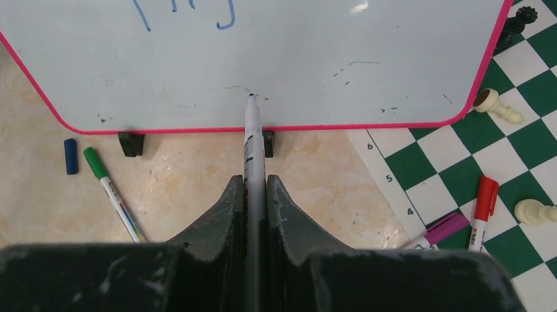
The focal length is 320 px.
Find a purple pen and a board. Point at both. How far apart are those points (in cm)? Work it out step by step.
Purple pen: at (454, 222), depth ≈ 29.4 cm
Board: at (144, 40), depth ≈ 28.1 cm
Difference across the image ≈ 32.8 cm
Depth difference = 29.4 - 28.1 = 1.3 cm
Straight-line distance = sqrt(difference across the image^2 + depth difference^2) = sqrt(32.8^2 + 1.3^2) = 32.8 cm
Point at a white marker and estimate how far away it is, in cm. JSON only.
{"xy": [254, 146], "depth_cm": 15.1}
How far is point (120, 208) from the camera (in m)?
0.35
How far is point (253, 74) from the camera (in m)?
0.29
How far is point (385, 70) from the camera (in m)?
0.27
